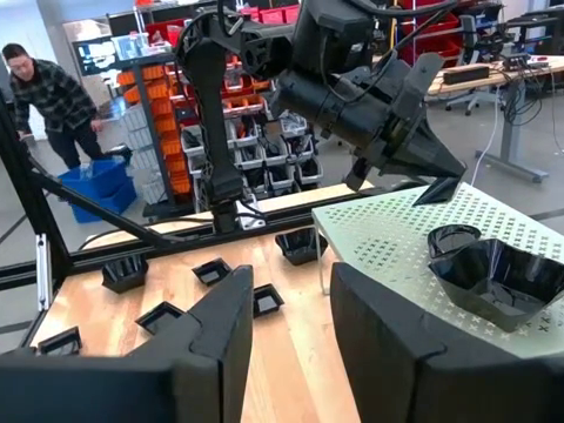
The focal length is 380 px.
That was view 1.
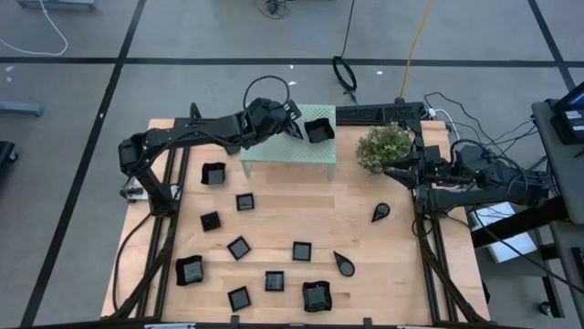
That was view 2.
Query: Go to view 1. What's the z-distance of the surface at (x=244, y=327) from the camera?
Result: I'd estimate 8.3cm.
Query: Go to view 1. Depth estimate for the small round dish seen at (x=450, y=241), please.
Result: 41.5cm or so.
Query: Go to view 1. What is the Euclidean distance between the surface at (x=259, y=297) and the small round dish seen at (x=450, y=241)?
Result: The distance is about 31.2cm.
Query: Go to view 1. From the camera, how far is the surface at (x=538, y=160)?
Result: Depth: 296.6cm.
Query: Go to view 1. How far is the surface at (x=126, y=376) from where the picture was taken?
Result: 3.4cm.
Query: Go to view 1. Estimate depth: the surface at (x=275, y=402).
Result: About 44.8cm.
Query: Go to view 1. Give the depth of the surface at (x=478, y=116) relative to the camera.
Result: Approximately 403.1cm.
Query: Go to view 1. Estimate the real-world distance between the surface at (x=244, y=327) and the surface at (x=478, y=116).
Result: Estimated: 454.0cm.
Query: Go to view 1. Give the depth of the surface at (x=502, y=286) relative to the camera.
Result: That's 36.6cm.
